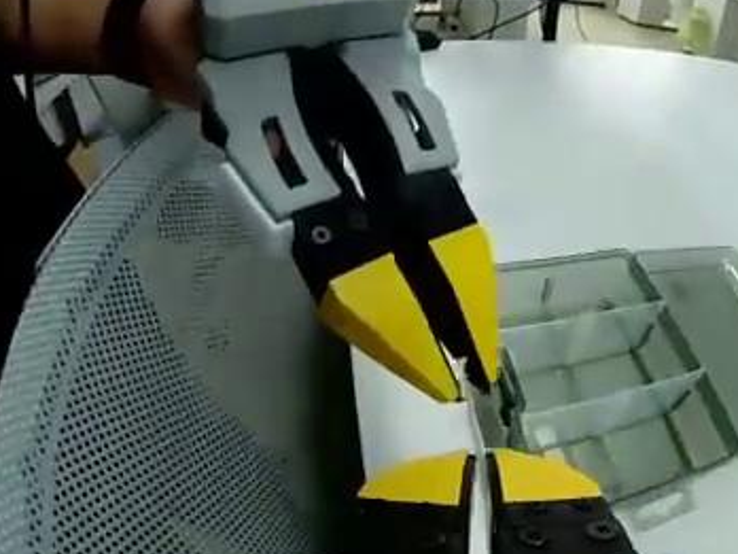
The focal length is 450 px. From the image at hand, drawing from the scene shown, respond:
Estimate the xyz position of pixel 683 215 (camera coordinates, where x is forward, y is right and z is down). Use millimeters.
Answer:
(360, 307, -59)

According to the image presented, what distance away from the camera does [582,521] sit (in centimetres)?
6.9

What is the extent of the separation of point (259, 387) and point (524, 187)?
0.303 m

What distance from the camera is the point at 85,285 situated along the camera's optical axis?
0.175 meters

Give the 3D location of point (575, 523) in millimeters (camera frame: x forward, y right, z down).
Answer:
(69, 36, 48)

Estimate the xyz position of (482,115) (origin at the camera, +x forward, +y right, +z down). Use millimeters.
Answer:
(521, 137, -202)

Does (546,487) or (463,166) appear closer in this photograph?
(546,487)

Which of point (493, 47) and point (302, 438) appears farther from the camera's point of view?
point (493, 47)

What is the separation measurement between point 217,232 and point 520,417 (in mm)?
202

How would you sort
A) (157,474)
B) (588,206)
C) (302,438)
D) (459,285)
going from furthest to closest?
(588,206) → (302,438) → (157,474) → (459,285)

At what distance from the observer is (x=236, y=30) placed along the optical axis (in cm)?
11.8

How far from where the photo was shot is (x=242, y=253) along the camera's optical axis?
284 millimetres

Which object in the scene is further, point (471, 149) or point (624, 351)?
point (471, 149)

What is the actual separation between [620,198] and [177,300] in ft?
1.297

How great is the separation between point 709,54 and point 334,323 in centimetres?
429.9

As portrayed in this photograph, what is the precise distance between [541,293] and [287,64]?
0.762ft

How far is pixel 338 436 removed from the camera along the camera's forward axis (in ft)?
0.908

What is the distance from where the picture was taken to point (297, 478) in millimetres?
243

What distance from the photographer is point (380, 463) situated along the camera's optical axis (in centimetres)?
24.2

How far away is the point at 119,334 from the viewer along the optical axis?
0.192m

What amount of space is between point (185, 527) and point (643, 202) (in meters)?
0.457

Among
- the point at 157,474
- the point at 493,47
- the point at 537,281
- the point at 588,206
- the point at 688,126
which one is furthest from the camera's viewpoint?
the point at 493,47

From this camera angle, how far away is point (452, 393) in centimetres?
12.3
